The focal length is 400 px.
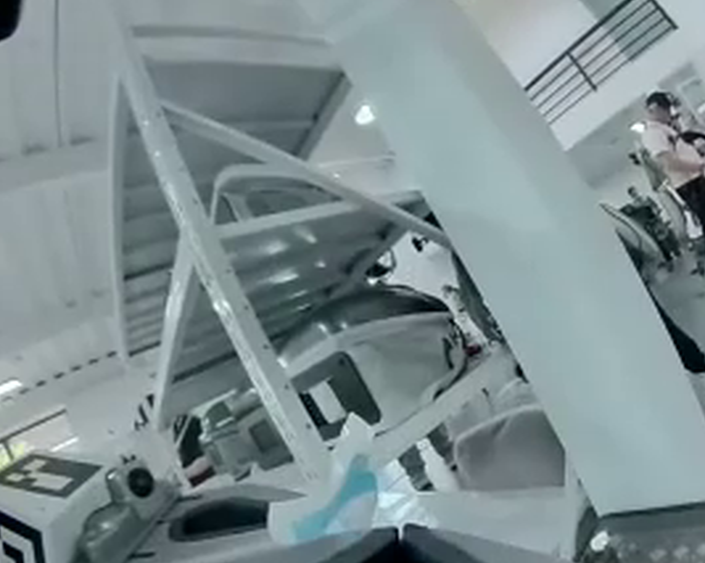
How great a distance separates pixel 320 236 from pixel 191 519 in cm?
71.5

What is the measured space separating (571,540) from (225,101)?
1.252m

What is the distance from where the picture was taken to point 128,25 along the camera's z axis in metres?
0.642

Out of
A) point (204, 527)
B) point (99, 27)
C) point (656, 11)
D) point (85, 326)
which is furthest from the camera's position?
point (656, 11)

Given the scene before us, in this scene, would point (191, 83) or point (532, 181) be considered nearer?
point (532, 181)

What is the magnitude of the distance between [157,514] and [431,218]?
2.733ft

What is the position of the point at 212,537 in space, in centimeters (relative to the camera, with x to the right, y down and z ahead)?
(-7.6, 13.0, 17.9)

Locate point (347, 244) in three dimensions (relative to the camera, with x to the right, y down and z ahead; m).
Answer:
(-0.015, -0.096, 1.035)

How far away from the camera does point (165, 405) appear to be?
55.54 inches

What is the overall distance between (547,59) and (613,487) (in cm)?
611.8

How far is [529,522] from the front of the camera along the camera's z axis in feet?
2.653

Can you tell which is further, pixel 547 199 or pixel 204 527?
pixel 547 199

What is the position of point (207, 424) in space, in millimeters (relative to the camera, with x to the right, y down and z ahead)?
(-468, 443, 1192)

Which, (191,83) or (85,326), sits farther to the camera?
(85,326)

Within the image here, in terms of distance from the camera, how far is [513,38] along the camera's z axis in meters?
5.214

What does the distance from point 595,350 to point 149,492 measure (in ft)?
2.180

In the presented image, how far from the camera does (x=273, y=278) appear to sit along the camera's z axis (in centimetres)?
97.4

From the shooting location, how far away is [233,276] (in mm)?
552

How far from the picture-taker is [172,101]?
2.731 feet

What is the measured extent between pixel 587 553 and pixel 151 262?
150.0 centimetres

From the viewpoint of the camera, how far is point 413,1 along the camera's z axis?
70.8 centimetres

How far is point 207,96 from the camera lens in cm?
87.3

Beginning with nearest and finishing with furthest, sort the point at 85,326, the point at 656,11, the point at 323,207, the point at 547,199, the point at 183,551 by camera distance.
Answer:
the point at 183,551
the point at 547,199
the point at 323,207
the point at 85,326
the point at 656,11
